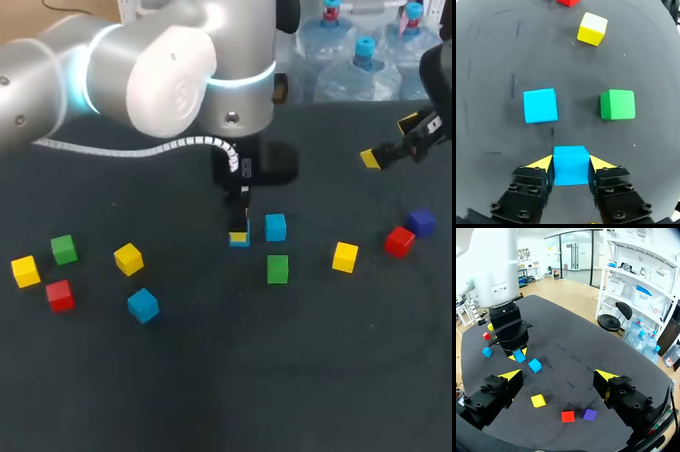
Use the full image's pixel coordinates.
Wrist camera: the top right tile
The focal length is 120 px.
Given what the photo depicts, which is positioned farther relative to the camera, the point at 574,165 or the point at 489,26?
the point at 489,26

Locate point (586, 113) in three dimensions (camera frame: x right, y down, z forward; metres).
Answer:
(0.022, 0.001, 0.143)

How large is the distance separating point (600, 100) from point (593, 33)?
0.276ft

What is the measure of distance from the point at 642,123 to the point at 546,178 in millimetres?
145

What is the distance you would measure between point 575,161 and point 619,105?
6.9 cm

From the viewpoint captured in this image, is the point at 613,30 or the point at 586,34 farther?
the point at 613,30

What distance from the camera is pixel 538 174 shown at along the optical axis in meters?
0.072

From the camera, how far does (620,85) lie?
146 mm

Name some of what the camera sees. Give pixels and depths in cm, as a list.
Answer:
- blue cube (570, 168): 9.5 cm

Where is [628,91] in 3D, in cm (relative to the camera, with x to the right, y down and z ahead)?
(6.4, -2.2, 11.5)

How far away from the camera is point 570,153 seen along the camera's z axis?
0.331 ft

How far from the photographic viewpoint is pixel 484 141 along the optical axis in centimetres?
13.3

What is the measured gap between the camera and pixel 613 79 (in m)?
0.146

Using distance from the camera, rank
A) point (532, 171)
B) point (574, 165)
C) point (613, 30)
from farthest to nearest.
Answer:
point (613, 30) → point (574, 165) → point (532, 171)

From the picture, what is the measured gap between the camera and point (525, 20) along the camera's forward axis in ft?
0.456

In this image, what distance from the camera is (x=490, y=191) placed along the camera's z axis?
13.1cm

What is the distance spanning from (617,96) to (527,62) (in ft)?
0.376

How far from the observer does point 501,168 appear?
0.134 m
